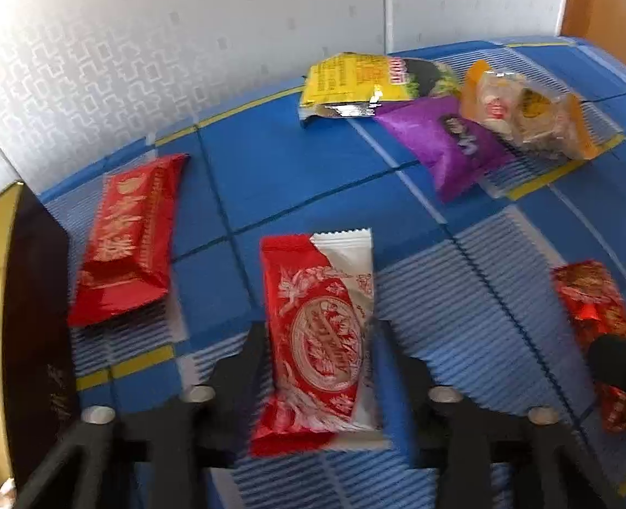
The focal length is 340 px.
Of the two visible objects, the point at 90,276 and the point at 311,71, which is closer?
the point at 90,276

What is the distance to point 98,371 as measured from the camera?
0.431ft

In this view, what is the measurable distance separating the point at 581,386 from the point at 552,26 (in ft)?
1.841

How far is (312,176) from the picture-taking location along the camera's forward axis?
7.14 inches

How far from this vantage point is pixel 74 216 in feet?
0.634

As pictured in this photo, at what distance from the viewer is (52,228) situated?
6.44 inches

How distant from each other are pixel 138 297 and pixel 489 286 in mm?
160

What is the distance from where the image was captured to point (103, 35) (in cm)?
18.2

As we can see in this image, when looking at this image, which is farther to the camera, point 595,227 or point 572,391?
point 595,227

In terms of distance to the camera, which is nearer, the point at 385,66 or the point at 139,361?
the point at 139,361

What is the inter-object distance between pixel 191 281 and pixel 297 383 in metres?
0.078

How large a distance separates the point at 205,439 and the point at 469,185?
158 mm

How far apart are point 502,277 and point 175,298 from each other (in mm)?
152

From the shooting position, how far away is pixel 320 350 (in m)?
0.112

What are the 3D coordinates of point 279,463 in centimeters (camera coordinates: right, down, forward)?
(-1.3, 7.7, 10.6)

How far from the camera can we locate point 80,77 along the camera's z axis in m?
0.197

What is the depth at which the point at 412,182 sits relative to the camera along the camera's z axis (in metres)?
0.171

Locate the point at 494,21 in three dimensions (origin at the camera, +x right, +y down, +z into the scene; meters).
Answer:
(0.237, -0.302, 0.310)

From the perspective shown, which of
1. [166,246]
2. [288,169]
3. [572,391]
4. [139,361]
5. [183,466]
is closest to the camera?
[183,466]

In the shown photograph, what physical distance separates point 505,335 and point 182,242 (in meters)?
0.161

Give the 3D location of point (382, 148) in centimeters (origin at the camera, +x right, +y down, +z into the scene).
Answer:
(4.1, -6.2, 18.7)

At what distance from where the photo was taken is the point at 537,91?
154mm

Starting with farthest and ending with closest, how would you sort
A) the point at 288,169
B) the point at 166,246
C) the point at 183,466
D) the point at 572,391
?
the point at 288,169, the point at 166,246, the point at 572,391, the point at 183,466
